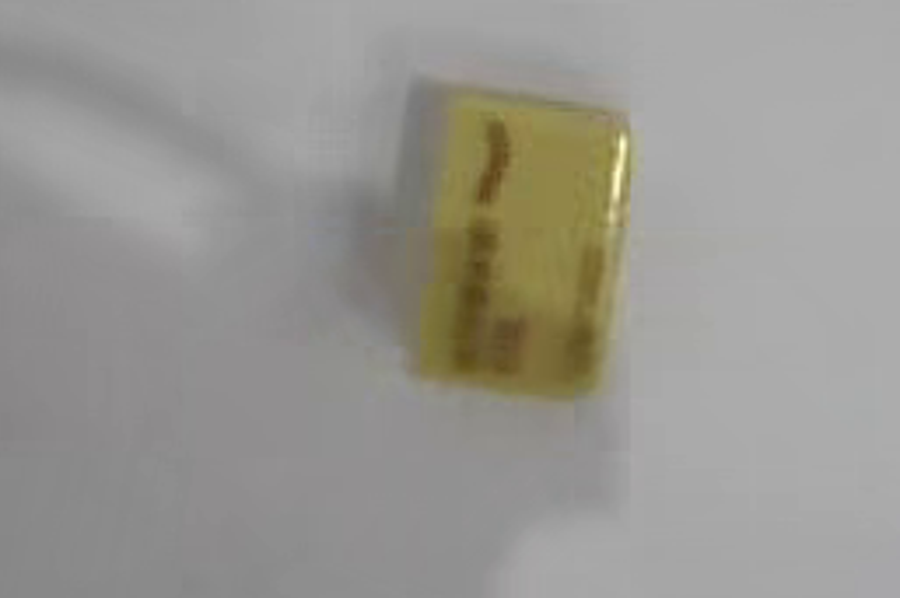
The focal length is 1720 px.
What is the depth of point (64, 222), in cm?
18.9
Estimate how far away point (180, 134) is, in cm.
18.8
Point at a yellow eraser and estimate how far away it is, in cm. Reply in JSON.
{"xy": [534, 176], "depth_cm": 18.0}
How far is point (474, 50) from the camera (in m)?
0.19
